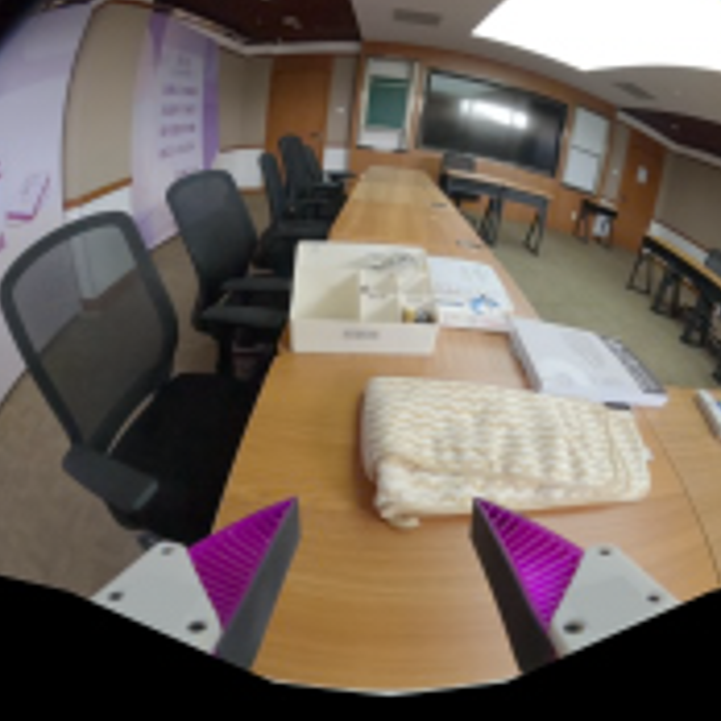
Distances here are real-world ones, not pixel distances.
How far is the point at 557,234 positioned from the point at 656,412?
5.820 m

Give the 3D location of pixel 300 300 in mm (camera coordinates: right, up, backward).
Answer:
(-96, 96, -568)

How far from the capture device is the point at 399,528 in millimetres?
311

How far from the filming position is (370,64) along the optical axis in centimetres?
400.6

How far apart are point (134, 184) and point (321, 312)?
3019 mm

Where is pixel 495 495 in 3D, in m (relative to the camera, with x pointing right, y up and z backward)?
(0.132, -0.134, -0.325)

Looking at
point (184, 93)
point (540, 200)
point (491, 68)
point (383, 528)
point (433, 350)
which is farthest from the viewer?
point (491, 68)

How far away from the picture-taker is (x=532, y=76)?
377.3cm

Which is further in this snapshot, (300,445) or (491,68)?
(491,68)

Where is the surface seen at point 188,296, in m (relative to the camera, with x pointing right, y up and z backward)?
(-1.240, 0.461, -2.370)

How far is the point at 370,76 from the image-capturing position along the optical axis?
4.137 m

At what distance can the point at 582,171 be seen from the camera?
184.13 inches

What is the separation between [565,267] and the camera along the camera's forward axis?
3.601 m

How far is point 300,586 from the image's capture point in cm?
25.7

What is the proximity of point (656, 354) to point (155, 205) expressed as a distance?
4.646 metres

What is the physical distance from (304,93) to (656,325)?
5616mm

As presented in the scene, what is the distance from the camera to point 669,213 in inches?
179.93

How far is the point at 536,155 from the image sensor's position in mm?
4629

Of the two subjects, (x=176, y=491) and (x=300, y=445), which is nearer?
(x=300, y=445)

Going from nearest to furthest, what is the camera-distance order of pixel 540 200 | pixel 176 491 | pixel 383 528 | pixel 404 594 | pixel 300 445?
1. pixel 404 594
2. pixel 383 528
3. pixel 300 445
4. pixel 176 491
5. pixel 540 200

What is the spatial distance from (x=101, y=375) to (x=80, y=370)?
0.071 meters

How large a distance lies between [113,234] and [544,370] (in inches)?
37.86
